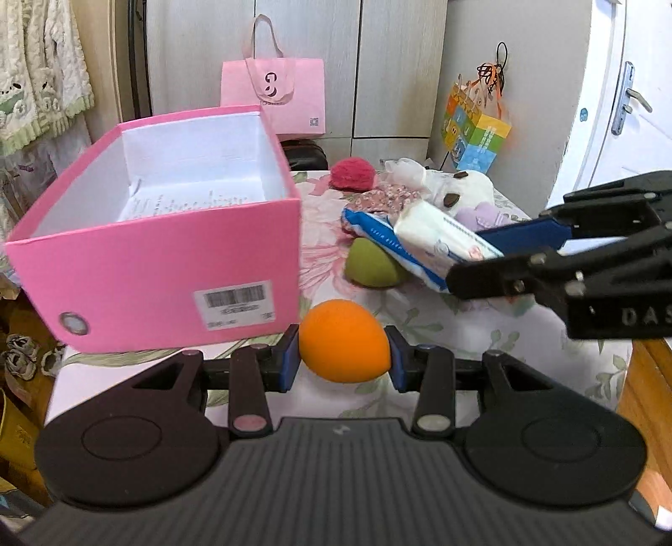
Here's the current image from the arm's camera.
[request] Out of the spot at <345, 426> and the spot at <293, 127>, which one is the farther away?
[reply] the spot at <293, 127>
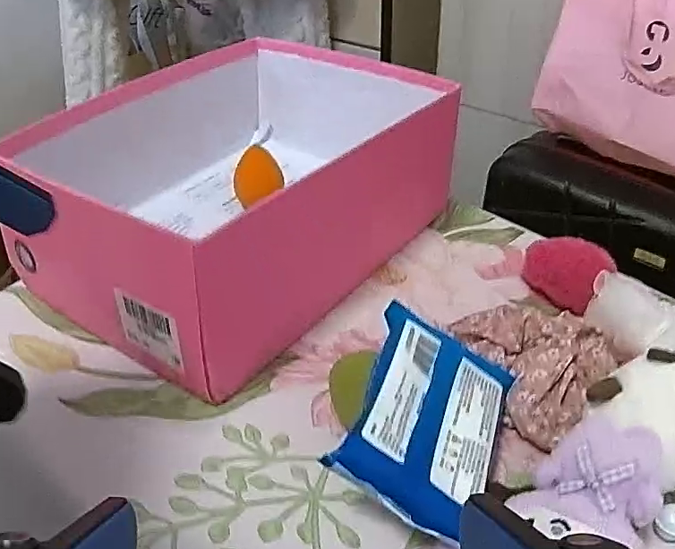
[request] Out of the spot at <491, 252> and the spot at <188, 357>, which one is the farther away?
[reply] the spot at <491, 252>
